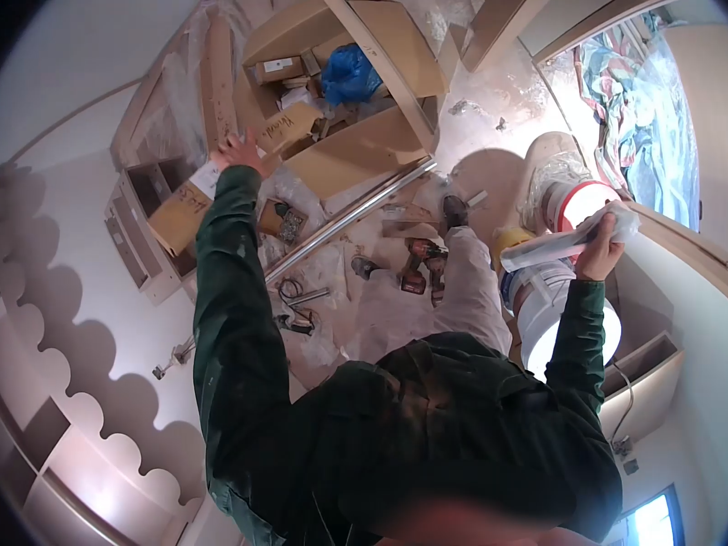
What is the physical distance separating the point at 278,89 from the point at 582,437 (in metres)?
1.415

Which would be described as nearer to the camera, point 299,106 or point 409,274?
point 299,106

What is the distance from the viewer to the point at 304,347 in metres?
1.589

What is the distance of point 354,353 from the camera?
0.625m

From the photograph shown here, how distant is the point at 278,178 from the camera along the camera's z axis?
1.202 metres

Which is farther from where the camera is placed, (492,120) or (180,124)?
(180,124)

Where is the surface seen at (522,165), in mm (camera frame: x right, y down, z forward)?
(655, -454, 971)

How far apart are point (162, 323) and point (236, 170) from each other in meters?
1.132

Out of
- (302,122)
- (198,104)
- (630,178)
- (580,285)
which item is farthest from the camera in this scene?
(198,104)

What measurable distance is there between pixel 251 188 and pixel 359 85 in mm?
735

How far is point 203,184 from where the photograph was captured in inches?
16.87

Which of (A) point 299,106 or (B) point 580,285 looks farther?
(A) point 299,106

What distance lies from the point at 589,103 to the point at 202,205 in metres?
1.364

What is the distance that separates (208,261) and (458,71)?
109.9 centimetres

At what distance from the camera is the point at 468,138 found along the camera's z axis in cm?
98.6

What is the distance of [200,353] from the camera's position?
278mm

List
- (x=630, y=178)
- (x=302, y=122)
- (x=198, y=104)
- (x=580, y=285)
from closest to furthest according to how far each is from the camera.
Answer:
(x=580, y=285), (x=302, y=122), (x=630, y=178), (x=198, y=104)

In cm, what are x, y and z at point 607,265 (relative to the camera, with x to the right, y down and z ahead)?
(35.8, -1.1, 29.7)

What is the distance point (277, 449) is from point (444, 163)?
43.67 inches

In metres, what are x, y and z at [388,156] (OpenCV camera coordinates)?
(0.085, -0.420, 0.953)

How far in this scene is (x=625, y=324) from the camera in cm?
104.7

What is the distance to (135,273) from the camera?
37.78 inches

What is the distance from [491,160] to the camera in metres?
1.012
